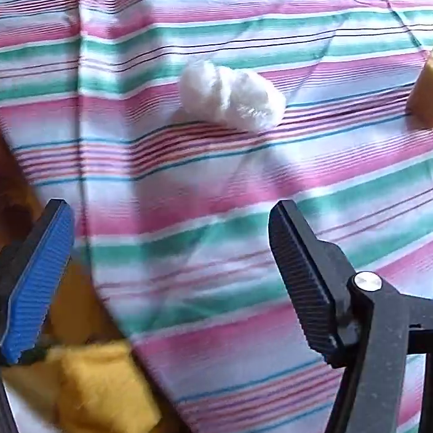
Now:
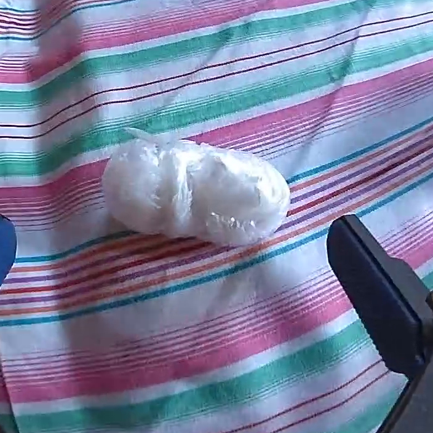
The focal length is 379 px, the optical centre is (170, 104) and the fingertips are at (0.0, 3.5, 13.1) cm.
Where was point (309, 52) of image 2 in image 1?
[301, 41]
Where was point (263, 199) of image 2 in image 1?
[270, 102]
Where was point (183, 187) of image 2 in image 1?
[224, 86]
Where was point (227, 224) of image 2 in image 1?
[248, 113]
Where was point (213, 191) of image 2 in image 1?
[241, 90]
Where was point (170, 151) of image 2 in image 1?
[216, 69]
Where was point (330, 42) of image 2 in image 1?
[315, 36]
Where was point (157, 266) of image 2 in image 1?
[203, 142]
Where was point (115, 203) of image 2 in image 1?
[185, 93]
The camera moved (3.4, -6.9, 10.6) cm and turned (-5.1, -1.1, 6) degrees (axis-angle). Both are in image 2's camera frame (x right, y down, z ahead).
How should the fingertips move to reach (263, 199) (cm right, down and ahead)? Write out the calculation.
Same point in image 1: (270, 102)
Lens distortion: small
Corrected for the turn = (270, 102) rotated by (5.1, 1.1, -6) degrees = (276, 57)
Shift in y = 57 − 199 = -142 px
Pixels from centre = 57 − 104 = -47 px
Depth = (focal length × move down − pixels from centre × move ahead) ÷ shift = (379 × (-6.9) − (-47) × 10.6) ÷ (-142) = (-2615.1 − (-498.2)) ÷ (-142) = -2116.9 ÷ (-142) = 14.9 cm
Right of the camera ≈ 3.8 cm
Down from the camera ≈ 3.9 cm
Offset = (right, down, depth) − fingertips = (3.8, 3.9, 14.9) − (0.0, 3.5, 13.1) = (3.8, 0.4, 1.8) cm
Between the fingers? no
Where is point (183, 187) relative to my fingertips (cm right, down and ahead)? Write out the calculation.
Same point in image 1: (224, 86)
Lens distortion: small
Corrected for the turn = (224, 86) rotated by (5.1, 1.1, -6) degrees = (228, 46)
Shift in y = 46 − 187 = -141 px
Pixels from centre = 46 − 104 = -58 px
Depth = (focal length × move down − pixels from centre × move ahead) ÷ shift = (379 × (-6.9) − (-58) × 10.6) ÷ (-141) = (-2615.1 − (-614.8)) ÷ (-141) = -2000.3 ÷ (-141) = 14.2 cm
Right of the camera = (x − centre x) × depth ÷ focal length = (183 − 170) × 14.2 ÷ 379 = 0.5 cm
Down from the camera = (y − centre y) × depth ÷ focal length = (187 − 104) × 14.2 ÷ 379 = 3.1 cm
Offset = (right, down, depth) − fingertips = (0.5, 3.1, 14.2) − (0.0, 3.5, 13.1) = (0.5, -0.4, 1.1) cm
Between the fingers? maybe
